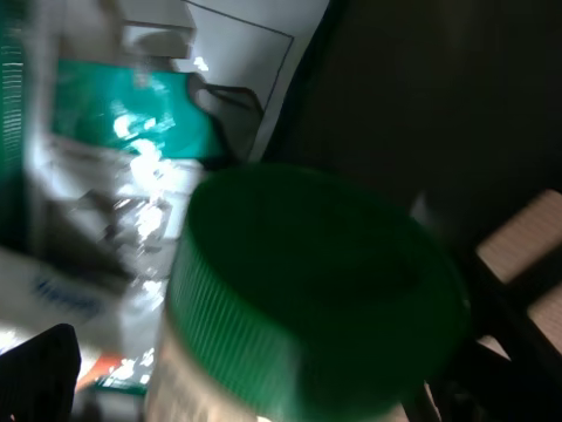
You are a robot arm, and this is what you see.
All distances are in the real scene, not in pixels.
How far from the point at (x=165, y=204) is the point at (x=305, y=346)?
57 mm
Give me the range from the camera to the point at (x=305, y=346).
66 mm
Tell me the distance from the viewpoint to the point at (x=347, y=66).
93 mm
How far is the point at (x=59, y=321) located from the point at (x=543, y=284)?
130 mm
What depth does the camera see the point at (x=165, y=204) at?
102 mm
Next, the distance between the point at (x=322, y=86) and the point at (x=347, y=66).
7 mm
